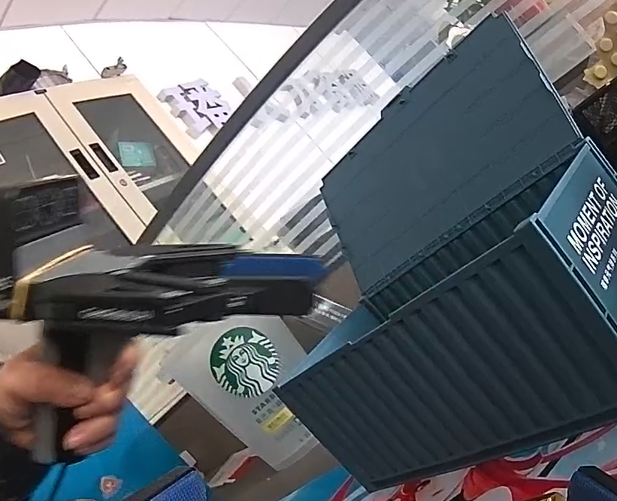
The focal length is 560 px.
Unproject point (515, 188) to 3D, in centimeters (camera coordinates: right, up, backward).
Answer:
(11.4, 3.7, -29.9)

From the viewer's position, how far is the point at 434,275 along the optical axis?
0.360 m

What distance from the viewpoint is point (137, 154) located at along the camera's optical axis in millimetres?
1645

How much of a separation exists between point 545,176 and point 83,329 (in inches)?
10.01

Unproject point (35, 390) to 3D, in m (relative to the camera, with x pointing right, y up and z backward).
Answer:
(-0.169, -0.079, -0.308)

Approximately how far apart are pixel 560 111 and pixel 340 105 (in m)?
0.371

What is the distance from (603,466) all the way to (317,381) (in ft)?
0.556

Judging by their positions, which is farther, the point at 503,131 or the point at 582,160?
the point at 503,131

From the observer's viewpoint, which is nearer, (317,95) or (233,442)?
(317,95)

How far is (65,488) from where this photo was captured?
0.594 m

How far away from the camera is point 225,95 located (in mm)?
2976

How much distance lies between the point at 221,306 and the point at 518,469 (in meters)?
0.158

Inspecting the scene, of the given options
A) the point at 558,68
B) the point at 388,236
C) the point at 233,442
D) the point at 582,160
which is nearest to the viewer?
the point at 582,160

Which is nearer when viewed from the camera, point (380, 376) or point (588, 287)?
point (588, 287)

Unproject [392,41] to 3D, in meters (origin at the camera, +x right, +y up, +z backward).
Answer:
(0.083, 0.225, -0.567)

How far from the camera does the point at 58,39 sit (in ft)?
7.969

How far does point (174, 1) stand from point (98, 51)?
2.262ft

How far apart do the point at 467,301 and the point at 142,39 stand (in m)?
3.053

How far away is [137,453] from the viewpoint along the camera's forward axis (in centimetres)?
71.8

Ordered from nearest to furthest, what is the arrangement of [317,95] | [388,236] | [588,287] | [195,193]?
1. [588,287]
2. [388,236]
3. [317,95]
4. [195,193]

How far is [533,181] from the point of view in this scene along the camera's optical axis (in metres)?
0.287

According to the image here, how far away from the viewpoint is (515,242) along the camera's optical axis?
19.6cm

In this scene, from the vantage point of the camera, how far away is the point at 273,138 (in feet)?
2.198
